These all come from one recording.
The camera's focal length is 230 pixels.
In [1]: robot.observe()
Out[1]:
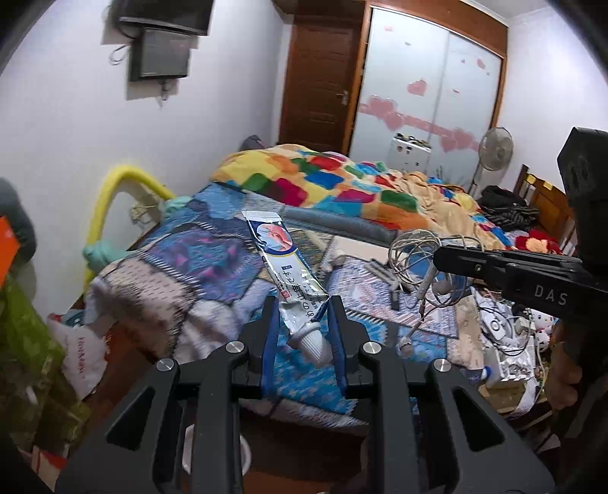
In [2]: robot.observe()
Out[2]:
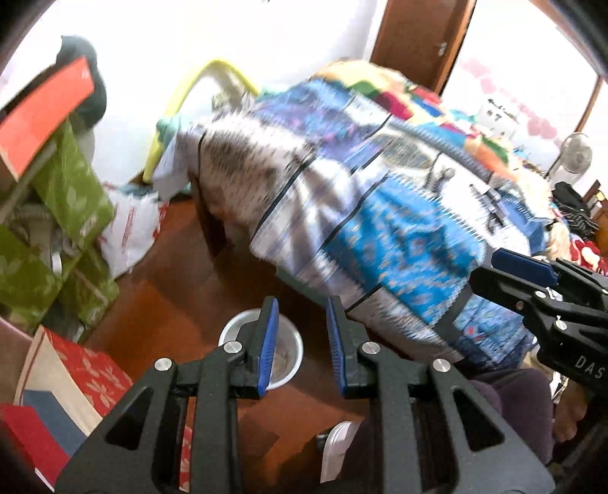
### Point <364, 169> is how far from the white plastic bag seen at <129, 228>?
Looks like 73.8 cm.

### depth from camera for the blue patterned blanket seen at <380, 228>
It's 36.2 cm away.

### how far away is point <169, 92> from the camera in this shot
72.2 cm from the camera.

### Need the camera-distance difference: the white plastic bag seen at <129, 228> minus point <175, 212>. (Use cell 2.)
That's about -23.0 cm.

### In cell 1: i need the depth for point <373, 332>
Approximately 40.8 cm.

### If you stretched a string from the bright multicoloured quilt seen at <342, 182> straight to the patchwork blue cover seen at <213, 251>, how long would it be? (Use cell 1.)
Straight line: 62.5 cm.

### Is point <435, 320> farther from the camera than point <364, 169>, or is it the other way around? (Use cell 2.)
That would be point <364, 169>.

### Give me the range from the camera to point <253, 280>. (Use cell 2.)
Roughly 75.7 cm.

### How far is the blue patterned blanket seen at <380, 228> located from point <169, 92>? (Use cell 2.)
Somewhere around 101.8 cm.

